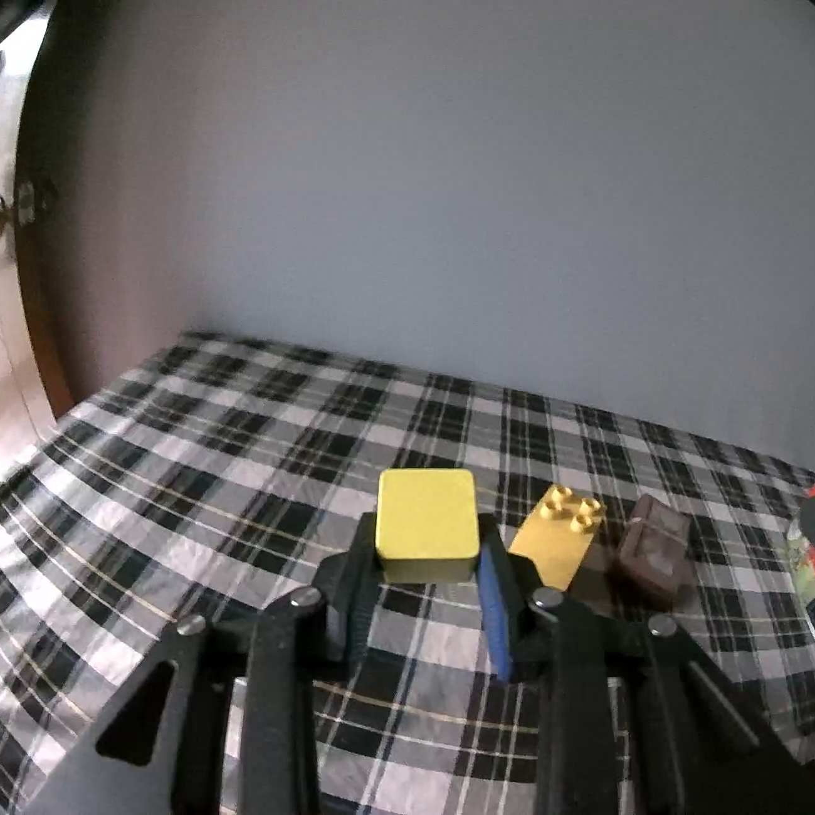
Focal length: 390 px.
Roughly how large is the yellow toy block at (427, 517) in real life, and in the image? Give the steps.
True size ≈ 3.4 cm
Edges: (427, 469), (427, 582)
Size in the image = 582 − 469 = 113 px
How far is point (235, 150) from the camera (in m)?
0.28
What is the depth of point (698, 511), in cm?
24.0
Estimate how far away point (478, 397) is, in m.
0.34
